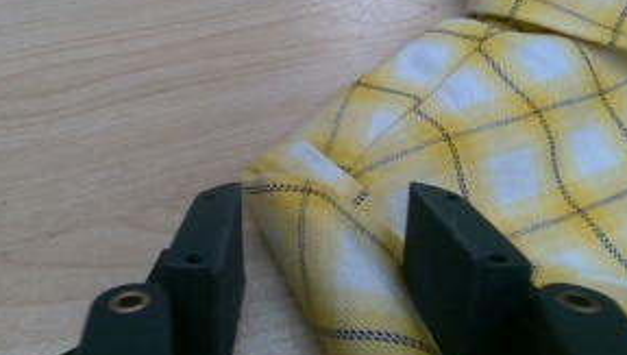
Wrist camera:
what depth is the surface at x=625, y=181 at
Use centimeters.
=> Estimated at 13.9 centimeters.
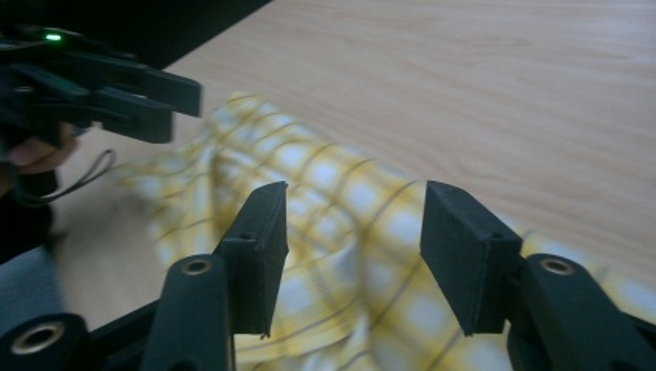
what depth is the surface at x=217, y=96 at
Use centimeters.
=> Estimated at 38.9 centimeters.
